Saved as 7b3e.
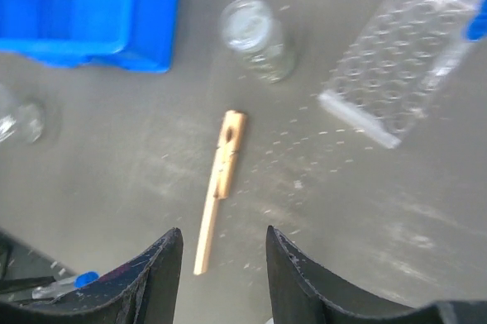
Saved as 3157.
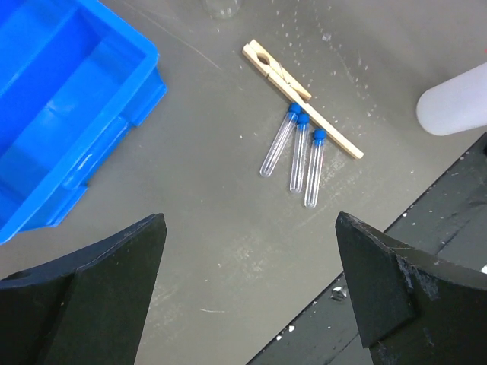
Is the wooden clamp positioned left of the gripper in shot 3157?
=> no
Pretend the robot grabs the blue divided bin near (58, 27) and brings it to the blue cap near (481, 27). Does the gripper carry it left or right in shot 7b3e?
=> right
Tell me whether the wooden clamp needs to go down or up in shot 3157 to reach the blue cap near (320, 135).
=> down
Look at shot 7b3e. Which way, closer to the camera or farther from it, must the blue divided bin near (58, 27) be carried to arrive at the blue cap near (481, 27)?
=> closer
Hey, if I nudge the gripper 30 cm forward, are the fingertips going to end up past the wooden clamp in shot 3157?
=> yes
